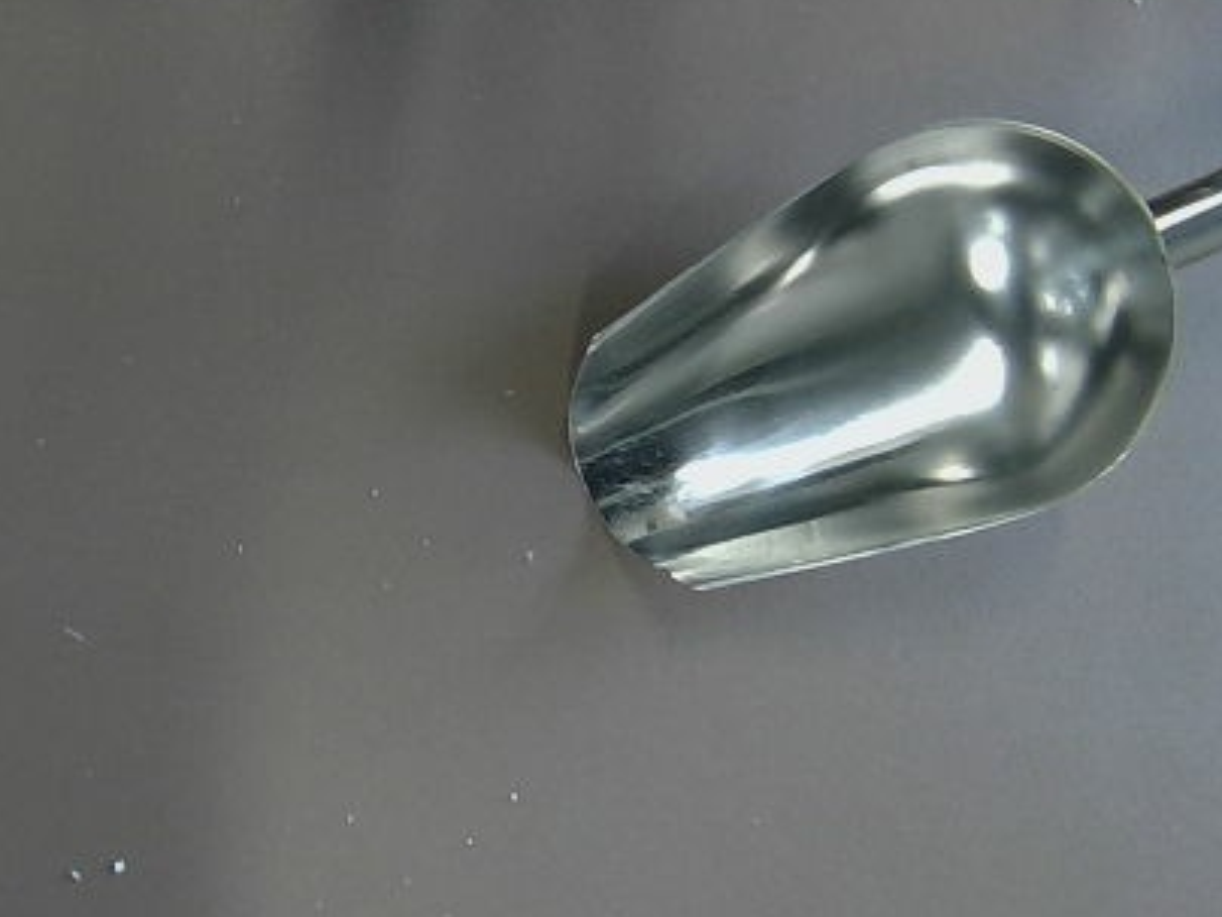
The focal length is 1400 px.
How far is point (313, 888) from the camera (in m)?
0.36
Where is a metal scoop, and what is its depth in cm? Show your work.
Position in the image: (869, 355)
Endpoints: (947, 125), (1124, 449)
Size in pixels = sqrt((1124 - 947)^2 + (449 - 125)^2) = 369 px
Real size: about 9.2 cm
Depth = focal length * real size / size in pixels = 1400 * 9.2 / 369 = 34.9 cm
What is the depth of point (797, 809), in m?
0.37
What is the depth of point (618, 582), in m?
0.37
